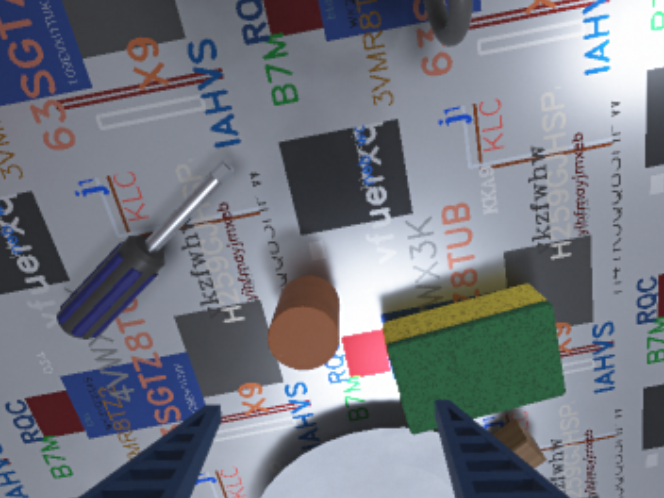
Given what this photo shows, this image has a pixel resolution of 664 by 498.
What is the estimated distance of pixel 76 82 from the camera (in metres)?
0.268

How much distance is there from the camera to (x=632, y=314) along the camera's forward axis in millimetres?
297

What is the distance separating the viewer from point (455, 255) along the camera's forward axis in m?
0.289

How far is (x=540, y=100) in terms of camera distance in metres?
0.263

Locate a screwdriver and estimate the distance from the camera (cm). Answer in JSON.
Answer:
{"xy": [131, 266], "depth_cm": 26.9}

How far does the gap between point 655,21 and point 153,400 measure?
387 millimetres

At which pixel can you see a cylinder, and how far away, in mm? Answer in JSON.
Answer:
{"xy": [306, 323], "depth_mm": 249}

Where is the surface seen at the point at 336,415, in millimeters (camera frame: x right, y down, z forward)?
(4, 119, 323)

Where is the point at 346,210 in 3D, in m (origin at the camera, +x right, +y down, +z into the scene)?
(0.009, -0.023, 0.283)

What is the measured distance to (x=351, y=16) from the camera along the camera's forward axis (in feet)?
0.837

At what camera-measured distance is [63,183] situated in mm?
283

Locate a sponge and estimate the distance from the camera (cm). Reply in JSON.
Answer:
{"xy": [476, 355], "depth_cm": 26.8}

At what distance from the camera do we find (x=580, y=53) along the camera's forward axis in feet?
0.841

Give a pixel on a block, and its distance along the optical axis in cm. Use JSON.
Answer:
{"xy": [521, 444], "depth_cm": 29.8}

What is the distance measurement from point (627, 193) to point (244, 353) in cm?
26.6

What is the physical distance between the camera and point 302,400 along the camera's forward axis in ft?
1.049
